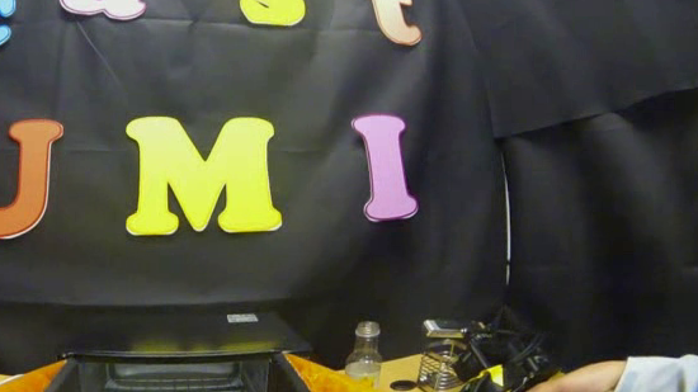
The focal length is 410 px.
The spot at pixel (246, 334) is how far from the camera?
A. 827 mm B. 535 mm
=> B
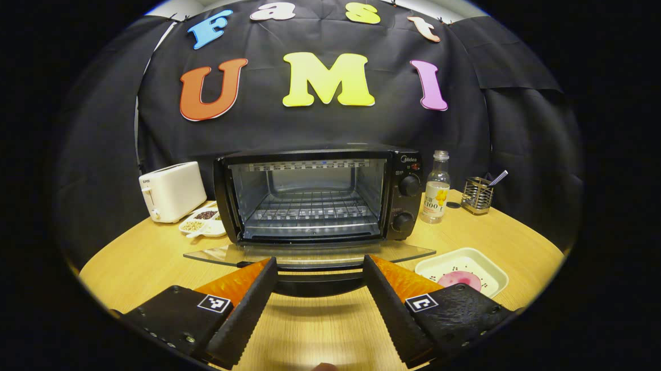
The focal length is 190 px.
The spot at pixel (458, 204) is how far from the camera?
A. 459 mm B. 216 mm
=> A
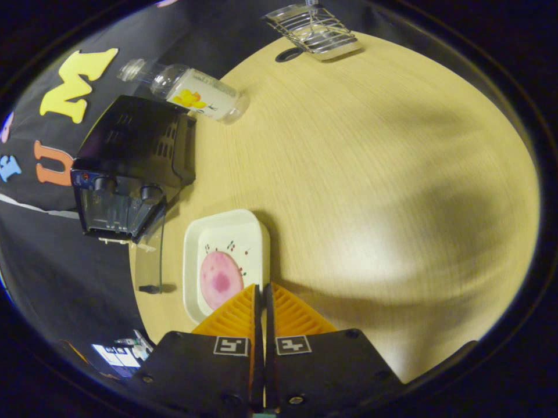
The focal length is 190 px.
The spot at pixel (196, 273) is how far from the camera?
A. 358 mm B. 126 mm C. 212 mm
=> C
